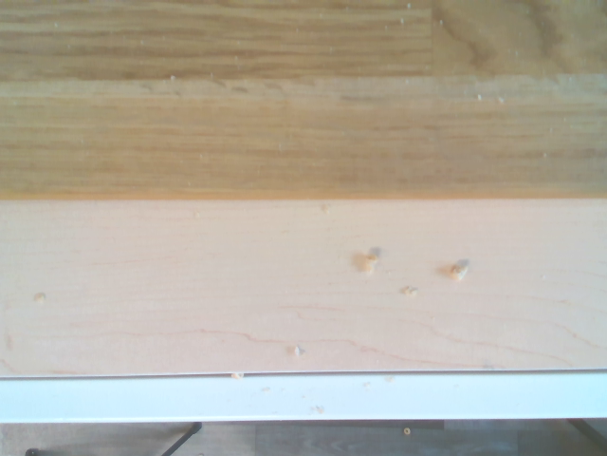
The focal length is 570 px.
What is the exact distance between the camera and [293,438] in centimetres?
62.3

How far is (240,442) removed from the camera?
2.061 feet
